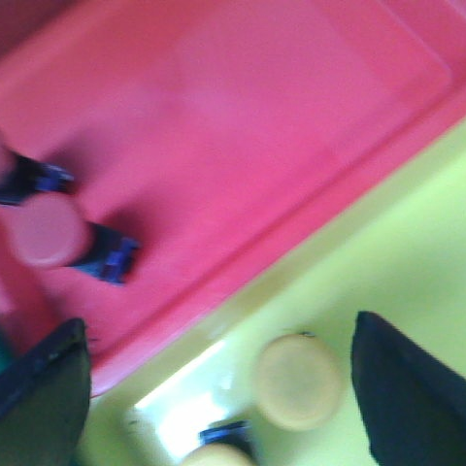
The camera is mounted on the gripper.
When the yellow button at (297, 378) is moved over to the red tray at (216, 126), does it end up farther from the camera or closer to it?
farther
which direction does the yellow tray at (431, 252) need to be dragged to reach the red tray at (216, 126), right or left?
left
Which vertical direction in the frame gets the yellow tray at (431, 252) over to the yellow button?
down
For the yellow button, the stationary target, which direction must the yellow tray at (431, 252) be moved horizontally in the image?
left
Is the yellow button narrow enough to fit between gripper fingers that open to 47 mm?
yes
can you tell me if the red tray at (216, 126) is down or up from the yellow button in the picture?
up
